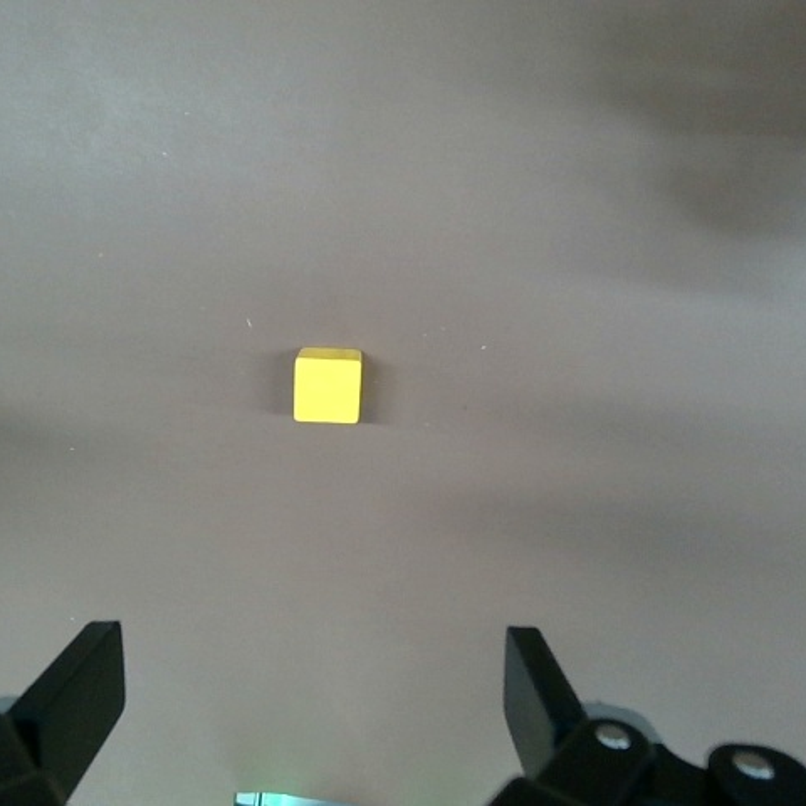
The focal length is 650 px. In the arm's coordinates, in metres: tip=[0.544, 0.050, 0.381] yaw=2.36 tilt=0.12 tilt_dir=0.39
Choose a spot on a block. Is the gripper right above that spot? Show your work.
Block: at (326, 387)
Where the gripper would land: (367, 372)
Error right in the picture ≈ -0.029 m
Error up in the picture ≈ -0.002 m
Picture right, in the arm's axes = (cos(yaw), sin(yaw)) = (cos(2.36), sin(2.36)) = (-0.710, 0.704)
Picture up, in the arm's axes = (-sin(yaw), cos(yaw)) = (-0.704, -0.710)
Move = error right · picture right + error up · picture up = -0.029 · (-0.710, 0.704) + (-0.002) · (-0.704, -0.710) = (0.022, -0.019) m
Target = tip + move = (0.544, 0.050) + (0.022, -0.019) = (0.566, 0.031) m
Length of the move = √(0.022² + (-0.019)²) = 0.029 m
Lined up (within 0.02 m)? 0.029 ≥ 0.02, so no
